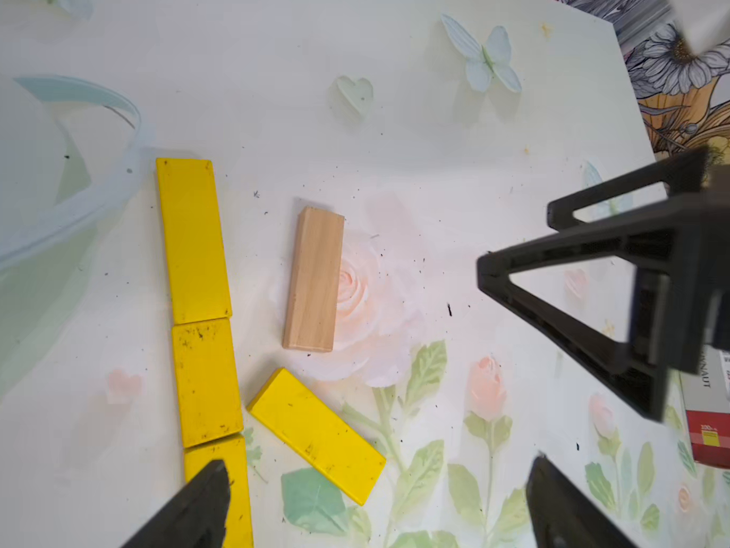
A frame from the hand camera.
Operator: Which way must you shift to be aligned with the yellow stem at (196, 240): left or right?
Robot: left
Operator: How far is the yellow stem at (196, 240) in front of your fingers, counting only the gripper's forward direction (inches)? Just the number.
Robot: 5.1
